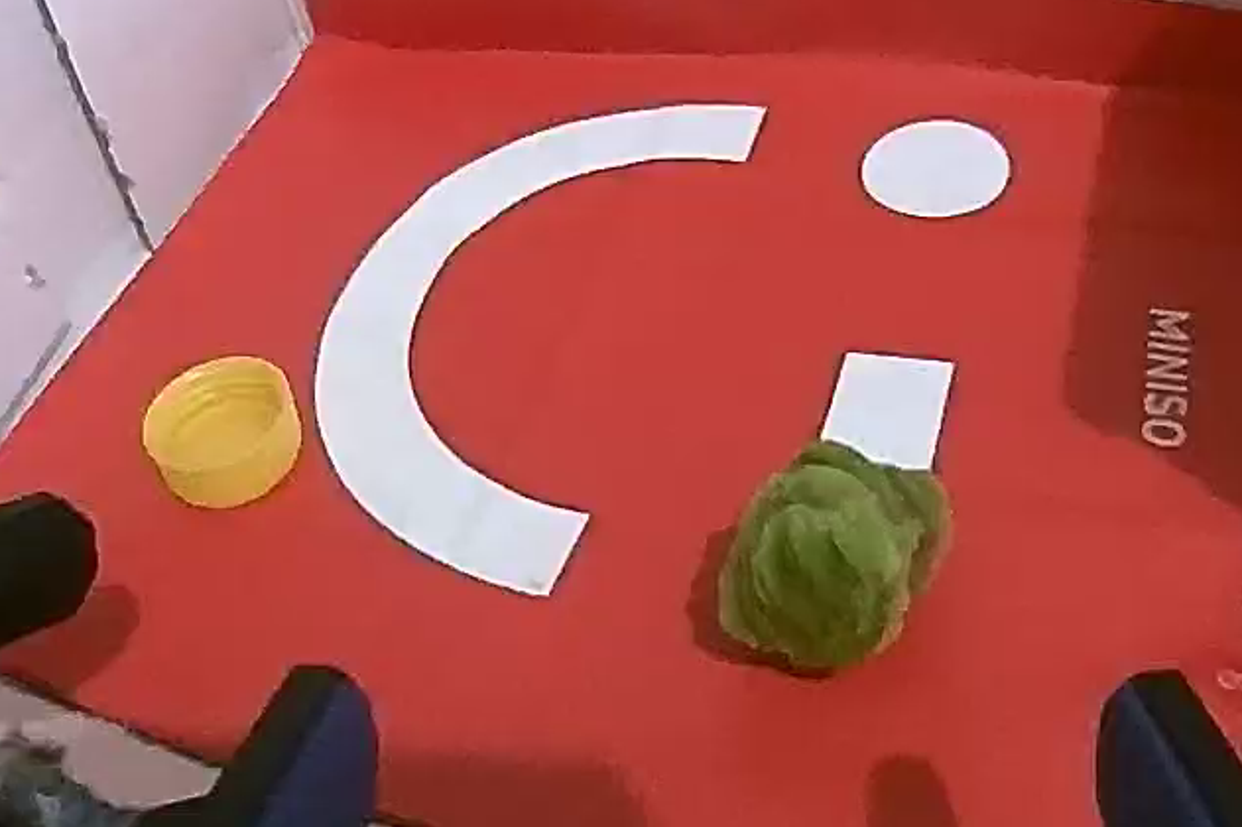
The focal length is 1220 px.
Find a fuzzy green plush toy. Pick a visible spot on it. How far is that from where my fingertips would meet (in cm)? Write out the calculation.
Where the fingertips would meet: pixel (738, 708), depth ≈ 12.9 cm
Fuzzy green plush toy: pixel (841, 540), depth ≈ 16.1 cm
Forward = object depth − fingertip depth = 16.1 − 12.9 = 3.2 cm
Right of the fingertips ≈ 1.4 cm
Down from the fingertips ≈ -1.4 cm
Straight-line distance = √(forward² + right² + down²) = √(3.2² + 1.4² + (-1.4)²) = 3.8 cm
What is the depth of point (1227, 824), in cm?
8.6
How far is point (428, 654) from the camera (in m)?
0.189
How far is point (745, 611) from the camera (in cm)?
17.1
